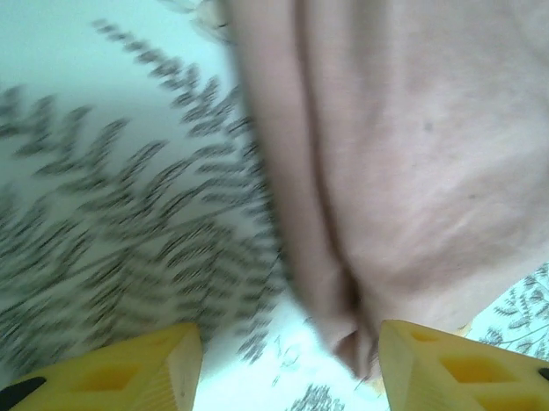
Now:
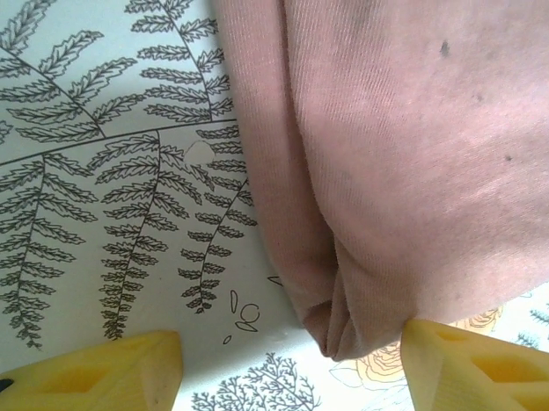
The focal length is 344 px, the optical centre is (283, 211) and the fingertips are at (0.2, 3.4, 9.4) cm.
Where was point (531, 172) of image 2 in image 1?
[489, 205]
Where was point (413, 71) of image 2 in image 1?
[408, 147]
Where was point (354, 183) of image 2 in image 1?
[370, 239]
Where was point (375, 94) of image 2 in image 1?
[383, 168]
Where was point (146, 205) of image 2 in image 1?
[207, 281]
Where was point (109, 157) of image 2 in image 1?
[175, 245]
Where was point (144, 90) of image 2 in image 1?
[199, 184]
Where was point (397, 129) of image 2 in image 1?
[398, 191]
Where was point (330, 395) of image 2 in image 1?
[357, 410]
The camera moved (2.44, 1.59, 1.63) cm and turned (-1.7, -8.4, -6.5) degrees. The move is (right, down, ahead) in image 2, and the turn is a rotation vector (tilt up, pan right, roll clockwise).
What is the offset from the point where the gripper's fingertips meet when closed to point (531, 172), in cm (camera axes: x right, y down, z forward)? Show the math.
Same point in image 1: (489, 205)
Lens distortion: small
Without the rotation = (489, 205) rotated by (1.7, 8.4, 6.5) degrees = (564, 223)
Disparity in y = 223 - 172 = 51 px
Pixels from centre = 223 - 211 = 12 px
Depth = (focal length * move down - pixels from centre * move ahead) / disparity = (344 * 1.59 - 12 * 1.63) / 51 = (546.96 - 19.56) / 51 = 527.4 / 51 = 10.3 cm
Right of the camera = (x - centre x) * depth / focal length = (531 - 283) * 10.3 / 344 = 7.4 cm
Down from the camera = (y - centre y) * depth / focal length = (172 - 211) * 10.3 / 344 = -1.2 cm
From the fingertips = (right, down, depth) - fingertips = (7.4, -1.2, 10.3) - (0.2, 3.4, 9.4) = (7.2, -4.6, 0.9) cm
Is that point where the fingertips would close? no
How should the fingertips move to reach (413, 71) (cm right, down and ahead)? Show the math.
Same point in image 1: (408, 147)
Lens distortion: small
Without the rotation = (408, 147) rotated by (1.7, 8.4, 6.5) degrees = (477, 150)
Disparity in y = 150 - 71 = 79 px
Pixels from centre = 150 - 211 = -61 px
Depth = (focal length * move down - pixels from centre * move ahead) / disparity = (344 * 1.59 - (-61) * 1.63) / 79 = (546.96 - (-99.43)) / 79 = 646.39 / 79 = 8.2 cm
Right of the camera = (x - centre x) * depth / focal length = (413 - 283) * 8.2 / 344 = 3.1 cm
Down from the camera = (y - centre y) * depth / focal length = (71 - 211) * 8.2 / 344 = -3.3 cm
From the fingertips = (right, down, depth) - fingertips = (3.1, -3.3, 8.2) - (0.2, 3.4, 9.4) = (2.9, -6.7, -1.2) cm
Is that point where the fingertips would close? no
